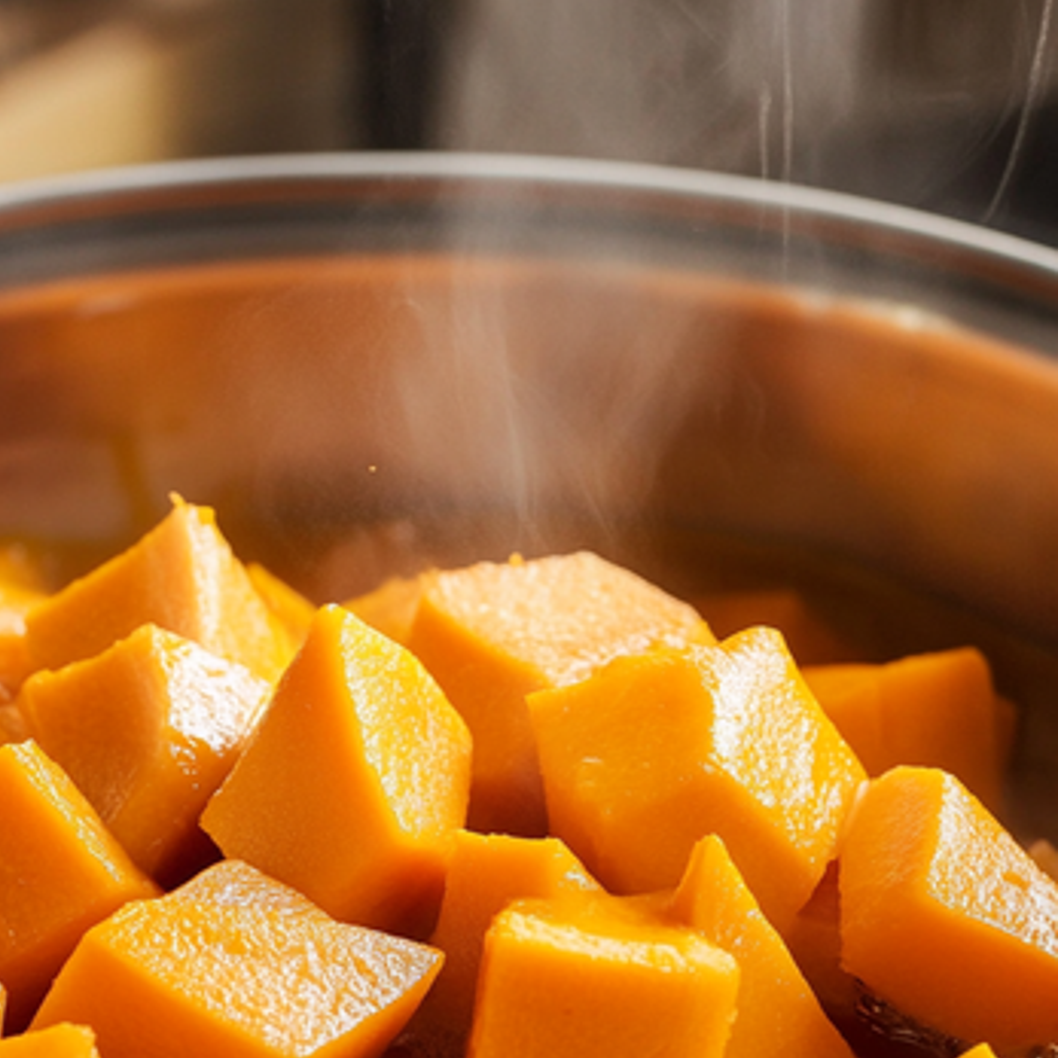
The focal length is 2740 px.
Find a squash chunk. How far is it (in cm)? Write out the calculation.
Position in the image: (236, 1004)
Edge pixels: (35, 1022), (431, 983)
Size in pixels = √((431 - 35)² + (1022 - 983)²) = 398 px
Real size ≈ 4.5 cm
Distance from the camera = focal length × real size / size in pixels = 2740 × 4.5 / 398 = 31.0 cm
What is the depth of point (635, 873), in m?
0.335
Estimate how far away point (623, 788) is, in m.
0.333
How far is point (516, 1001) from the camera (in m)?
0.304
